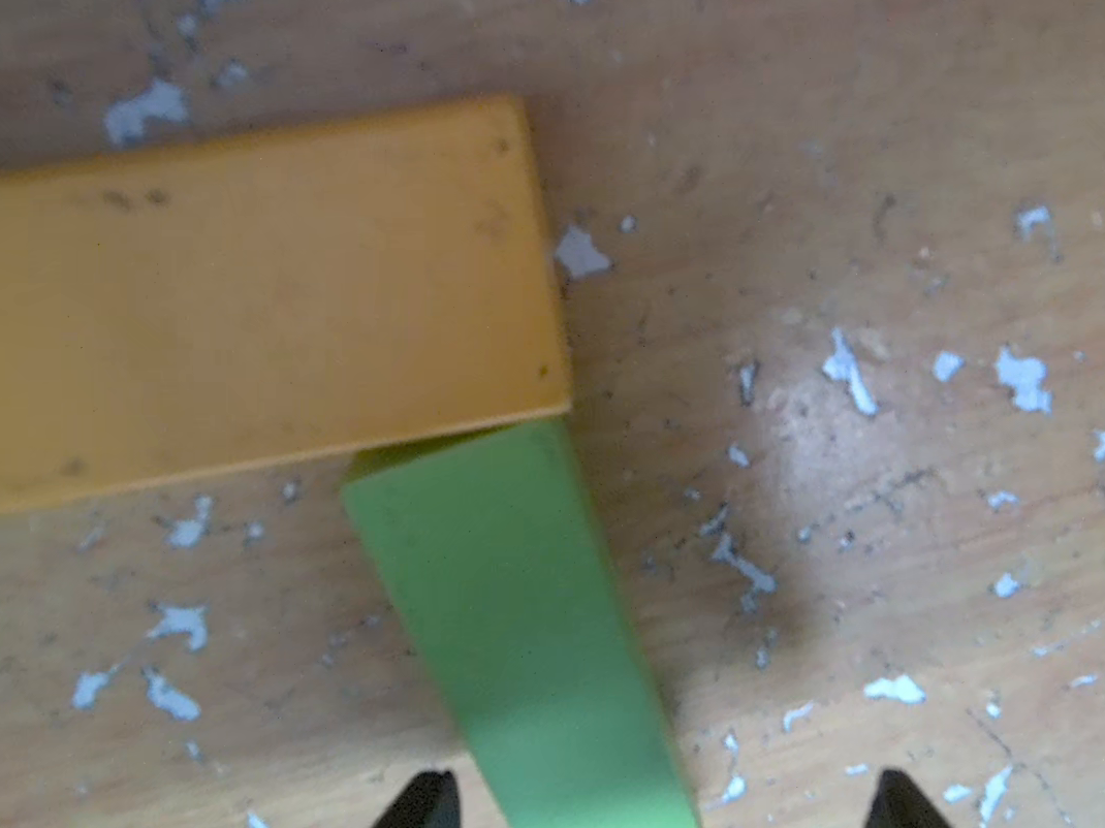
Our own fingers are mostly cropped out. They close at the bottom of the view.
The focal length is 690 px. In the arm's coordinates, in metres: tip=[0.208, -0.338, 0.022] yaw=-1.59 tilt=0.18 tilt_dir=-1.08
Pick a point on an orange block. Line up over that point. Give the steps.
Orange block: pixel (200, 301)
Spot straight below the gripper: (647, 805)
Error right in the image: about -0.042 m
Error up in the image: about 0.067 m
Image right, in the arm's axes = (cos(yaw), sin(yaw)) = (cos(-1.59), sin(-1.59)) = (-0.019, -1.000)
Image up, in the arm's axes = (-sin(yaw), cos(yaw)) = (1.000, -0.019)
Move = error right * image right + error up * image up = -0.042 * (-0.019, -1.000) + 0.067 * (1.000, -0.019) = (0.068, 0.041) m
Target = tip + move = (0.208, -0.338) + (0.068, 0.041) = (0.276, -0.297) m
Distance to move = sqrt(0.068^2 + 0.041^2) = 0.079 m
Lined up already (within 0.02 m)? 0.079 >= 0.02, so no
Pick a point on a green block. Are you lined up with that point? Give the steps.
Green block: pixel (534, 666)
Spot straight below the gripper: (647, 805)
Error right in the image: about -0.013 m
Error up in the image: about 0.025 m
Image right, in the arm's axes = (cos(yaw), sin(yaw)) = (cos(-1.59), sin(-1.59)) = (-0.019, -1.000)
Image up, in the arm's axes = (-sin(yaw), cos(yaw)) = (1.000, -0.019)
Move = error right * image right + error up * image up = -0.013 * (-0.019, -1.000) + 0.025 * (1.000, -0.019) = (0.025, 0.013) m
Target = tip + move = (0.208, -0.338) + (0.025, 0.013) = (0.233, -0.325) m
Distance to move = sqrt(0.025^2 + 0.013^2) = 0.028 m
Lined up (within 0.02 m)? 0.028 >= 0.02, so no
